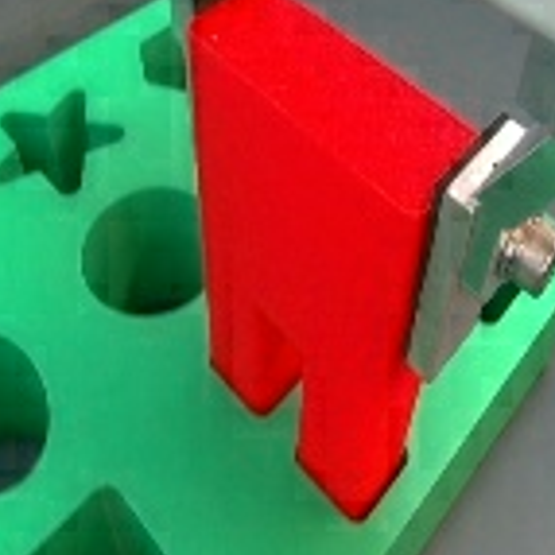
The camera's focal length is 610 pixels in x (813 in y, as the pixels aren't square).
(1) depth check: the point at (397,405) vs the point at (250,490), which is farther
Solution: point at (250,490)
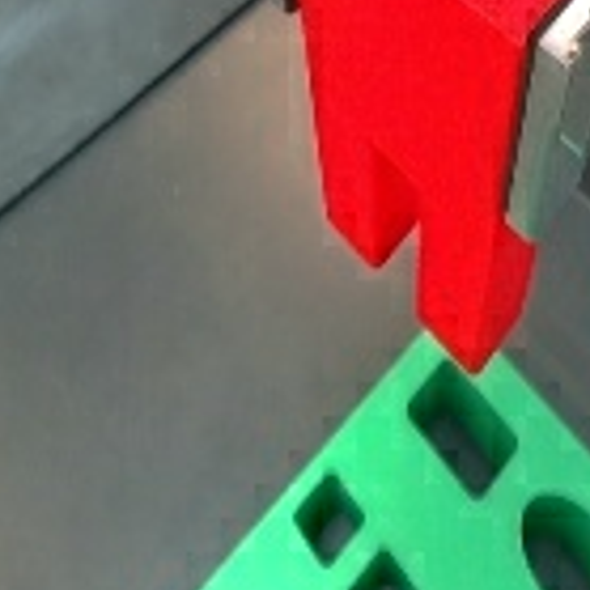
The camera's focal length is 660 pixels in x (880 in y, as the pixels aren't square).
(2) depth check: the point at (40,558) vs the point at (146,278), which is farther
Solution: point at (146,278)
